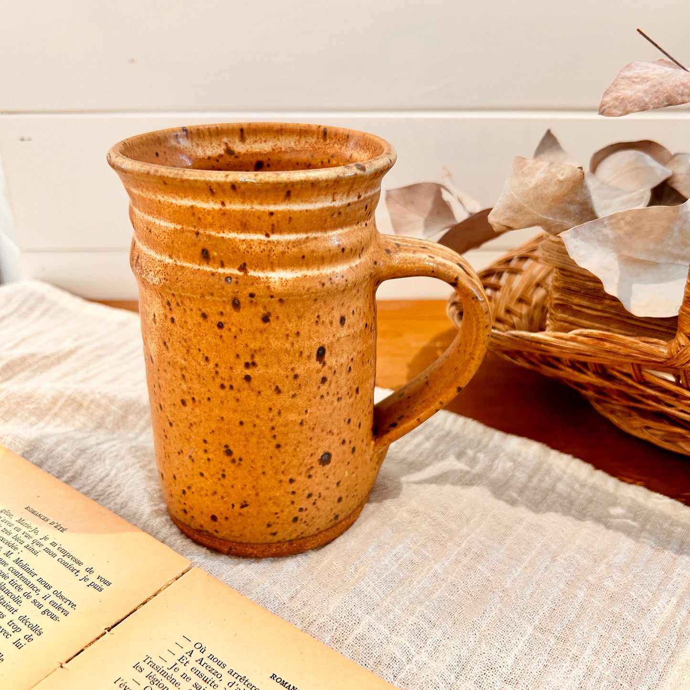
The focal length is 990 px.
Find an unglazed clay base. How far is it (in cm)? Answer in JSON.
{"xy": [270, 548], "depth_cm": 35.5}
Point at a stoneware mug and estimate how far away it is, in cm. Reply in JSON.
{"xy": [273, 326], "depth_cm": 31.7}
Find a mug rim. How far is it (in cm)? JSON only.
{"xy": [249, 175], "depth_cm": 29.5}
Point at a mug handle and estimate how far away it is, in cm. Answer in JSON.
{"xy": [458, 350], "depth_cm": 36.1}
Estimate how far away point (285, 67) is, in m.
0.523
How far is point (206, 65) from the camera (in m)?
0.522
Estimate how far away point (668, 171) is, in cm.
40.0
